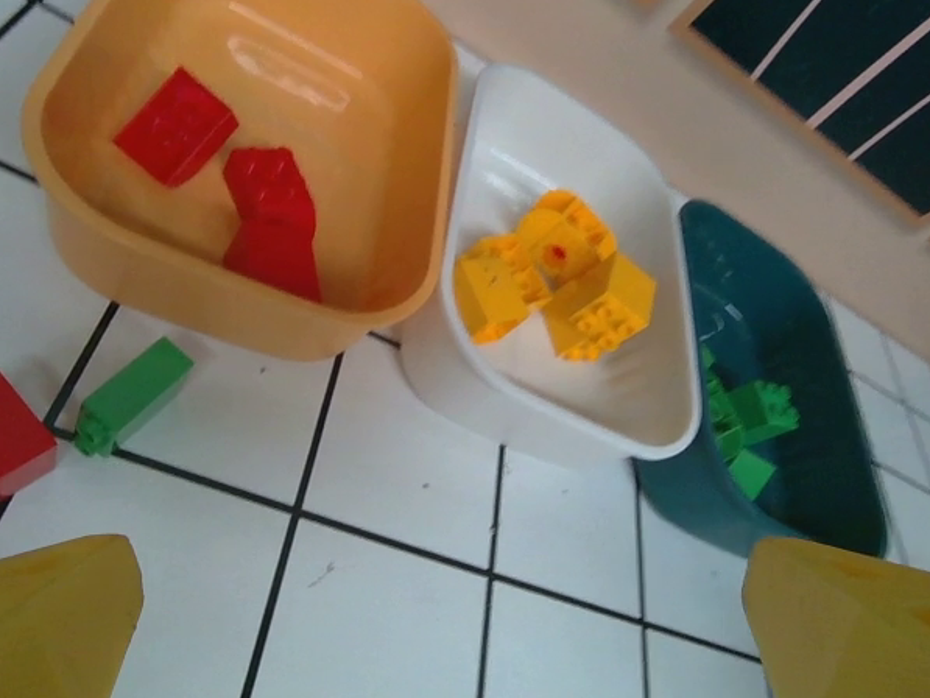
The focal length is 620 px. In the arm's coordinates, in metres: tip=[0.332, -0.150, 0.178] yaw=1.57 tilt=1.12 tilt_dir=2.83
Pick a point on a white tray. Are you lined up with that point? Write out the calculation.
White tray: pixel (535, 141)
Going straight down, the gripper lands at: (183, 658)
Error right in the image ~ 0.158 m
Error up in the image ~ 0.326 m
Image right, in the arm's axes = (cos(yaw), sin(yaw)) = (cos(1.57), sin(1.57)) = (0.001, 1.000)
Image up, in the arm's axes = (-sin(yaw), cos(yaw)) = (-1.000, 0.001)
Move = error right * image right + error up * image up = 0.158 * (0.001, 1.000) + 0.326 * (-1.000, 0.001) = (-0.326, 0.158) m
New position = tip + move = (0.332, -0.150) + (-0.326, 0.158) = (0.006, 0.008) m
Distance to move = sqrt((-0.326)**2 + 0.158**2) = 0.362 m
Lined up (within 0.02 m)? 0.362 >= 0.02, so no
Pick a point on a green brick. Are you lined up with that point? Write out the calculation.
Green brick: pixel (140, 390)
Going straight down, the gripper lands at: (183, 658)
Error right in the image ~ -0.039 m
Error up in the image ~ 0.080 m
Image right, in the arm's axes = (cos(yaw), sin(yaw)) = (cos(1.57), sin(1.57)) = (0.001, 1.000)
Image up, in the arm's axes = (-sin(yaw), cos(yaw)) = (-1.000, 0.001)
Move = error right * image right + error up * image up = -0.039 * (0.001, 1.000) + 0.080 * (-1.000, 0.001) = (-0.080, -0.039) m
New position = tip + move = (0.332, -0.150) + (-0.080, -0.039) = (0.252, -0.189) m
Distance to move = sqrt((-0.080)**2 + (-0.039)**2) = 0.089 m
Lined up (within 0.02 m)? 0.089 >= 0.02, so no
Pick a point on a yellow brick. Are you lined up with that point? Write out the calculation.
Yellow brick: pixel (493, 309)
Going straight down, the gripper lands at: (183, 658)
Error right in the image ~ 0.113 m
Error up in the image ~ 0.167 m
Image right, in the arm's axes = (cos(yaw), sin(yaw)) = (cos(1.57), sin(1.57)) = (0.001, 1.000)
Image up, in the arm's axes = (-sin(yaw), cos(yaw)) = (-1.000, 0.001)
Move = error right * image right + error up * image up = 0.113 * (0.001, 1.000) + 0.167 * (-1.000, 0.001) = (-0.167, 0.113) m
New position = tip + move = (0.332, -0.150) + (-0.167, 0.113) = (0.165, -0.037) m
Distance to move = sqrt((-0.167)**2 + 0.113**2) = 0.202 m
Lined up (within 0.02 m)? 0.202 >= 0.02, so no
